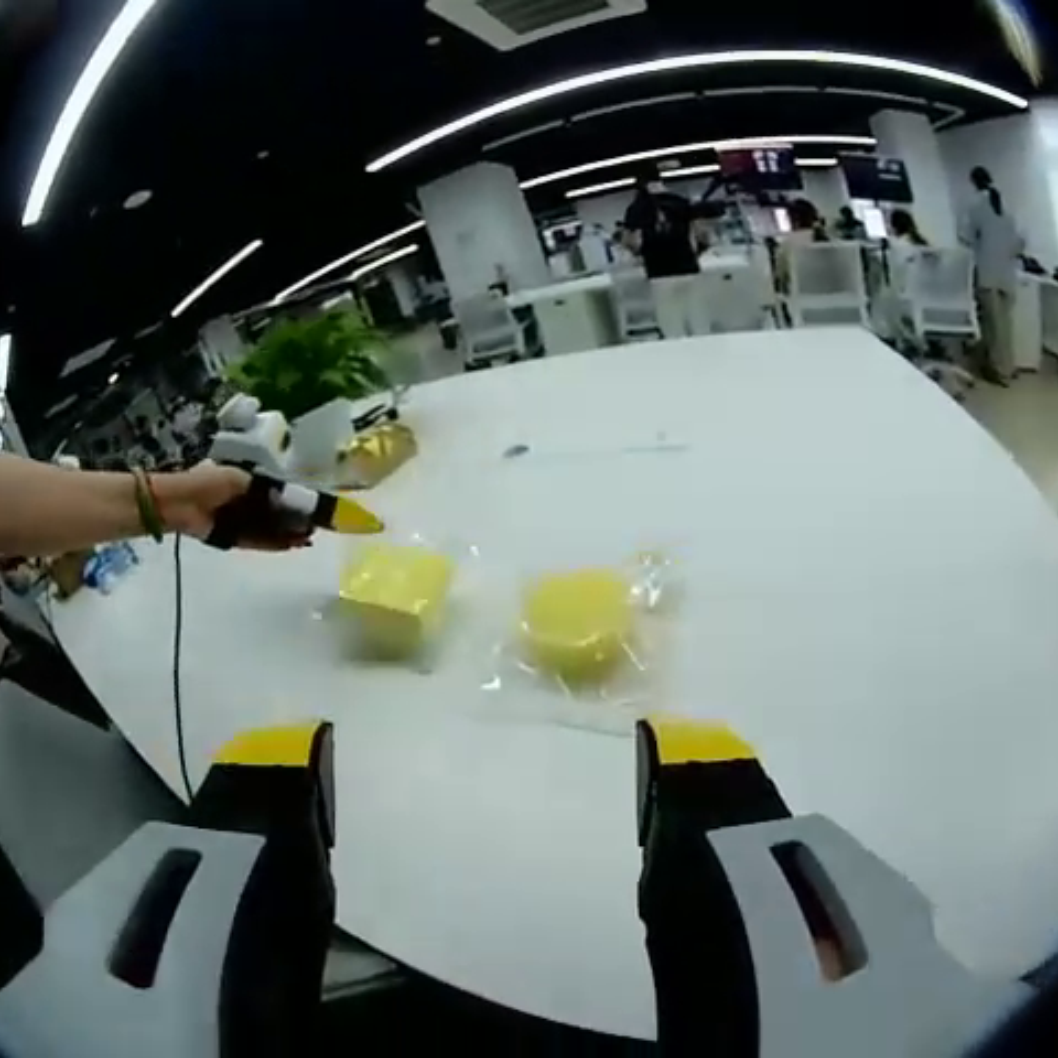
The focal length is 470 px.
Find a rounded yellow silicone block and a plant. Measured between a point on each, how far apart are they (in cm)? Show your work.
Rounded yellow silicone block: at (576, 627), depth: about 30.1 cm
Plant: at (311, 362), depth: about 81.6 cm
Gap in the image plane: about 54.6 cm
Depth gap = 81.6 - 30.1 = 51.5 cm
Distance = sqrt(gap in the image plane^2 + depth gap^2) = sqrt(54.6^2 + 51.5^2) = 75.1 cm
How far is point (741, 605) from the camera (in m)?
0.31
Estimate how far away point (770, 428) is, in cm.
50.8
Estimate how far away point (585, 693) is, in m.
0.30
